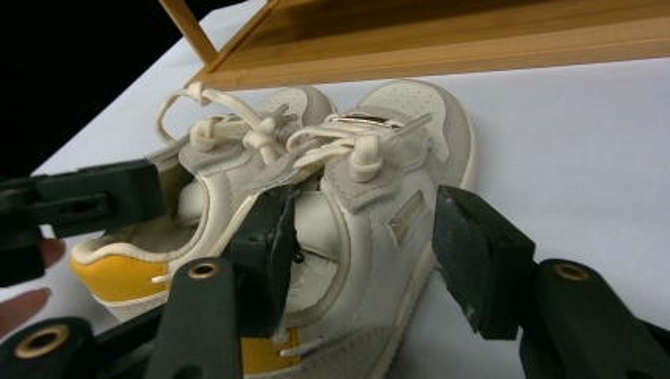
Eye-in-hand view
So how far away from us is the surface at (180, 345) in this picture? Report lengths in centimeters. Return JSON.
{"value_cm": 4.9}
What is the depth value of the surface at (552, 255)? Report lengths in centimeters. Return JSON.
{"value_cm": 12.9}
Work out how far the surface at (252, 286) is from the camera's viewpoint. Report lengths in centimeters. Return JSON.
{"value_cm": 7.0}
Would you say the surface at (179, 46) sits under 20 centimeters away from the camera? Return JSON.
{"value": false}
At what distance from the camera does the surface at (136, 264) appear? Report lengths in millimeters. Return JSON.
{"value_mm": 115}
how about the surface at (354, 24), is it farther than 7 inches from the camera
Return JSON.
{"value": true}
